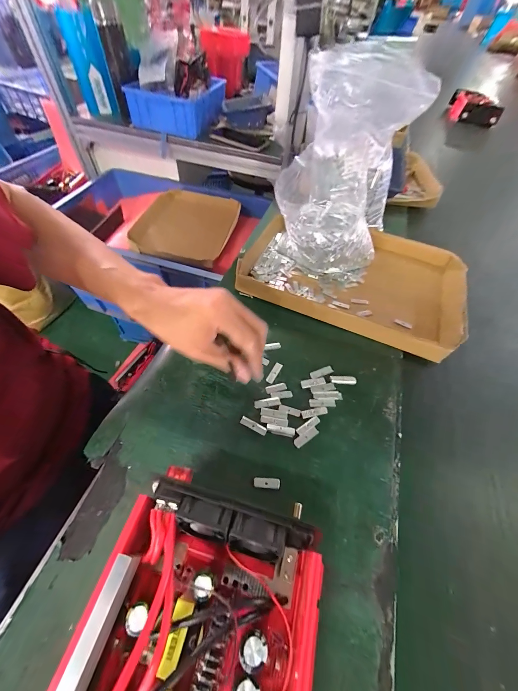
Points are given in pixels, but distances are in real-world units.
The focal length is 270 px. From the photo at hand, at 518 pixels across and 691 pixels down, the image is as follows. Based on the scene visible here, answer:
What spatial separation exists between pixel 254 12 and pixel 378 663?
2.929 meters

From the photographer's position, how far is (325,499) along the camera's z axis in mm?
250

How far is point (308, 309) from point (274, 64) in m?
0.815

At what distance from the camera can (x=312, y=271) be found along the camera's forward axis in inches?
17.28

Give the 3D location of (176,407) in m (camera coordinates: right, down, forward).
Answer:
(-0.094, 0.070, 0.301)

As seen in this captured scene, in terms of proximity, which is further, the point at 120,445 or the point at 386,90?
the point at 386,90

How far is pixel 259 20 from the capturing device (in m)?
1.771

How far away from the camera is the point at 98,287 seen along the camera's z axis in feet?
0.929

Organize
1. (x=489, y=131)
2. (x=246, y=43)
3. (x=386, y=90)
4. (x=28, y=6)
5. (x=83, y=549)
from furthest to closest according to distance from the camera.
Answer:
1. (x=489, y=131)
2. (x=246, y=43)
3. (x=28, y=6)
4. (x=386, y=90)
5. (x=83, y=549)

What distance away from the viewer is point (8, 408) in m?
0.286

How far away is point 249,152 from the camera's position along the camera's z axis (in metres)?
0.737

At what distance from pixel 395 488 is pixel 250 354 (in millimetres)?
195

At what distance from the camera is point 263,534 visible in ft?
0.615

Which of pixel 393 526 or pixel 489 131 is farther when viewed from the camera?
pixel 489 131

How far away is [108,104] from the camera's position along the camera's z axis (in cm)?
77.7

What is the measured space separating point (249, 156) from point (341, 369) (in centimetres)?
70.7

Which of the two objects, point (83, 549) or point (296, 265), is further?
point (296, 265)

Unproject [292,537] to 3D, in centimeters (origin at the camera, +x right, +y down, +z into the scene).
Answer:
(2.6, 15.0, 20.8)

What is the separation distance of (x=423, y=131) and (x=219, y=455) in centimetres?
146.9

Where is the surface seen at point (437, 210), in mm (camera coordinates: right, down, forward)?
(1081, -819, 1603)

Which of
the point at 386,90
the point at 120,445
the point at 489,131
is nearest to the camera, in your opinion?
the point at 120,445

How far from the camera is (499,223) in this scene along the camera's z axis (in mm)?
1457

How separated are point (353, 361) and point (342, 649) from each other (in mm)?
261
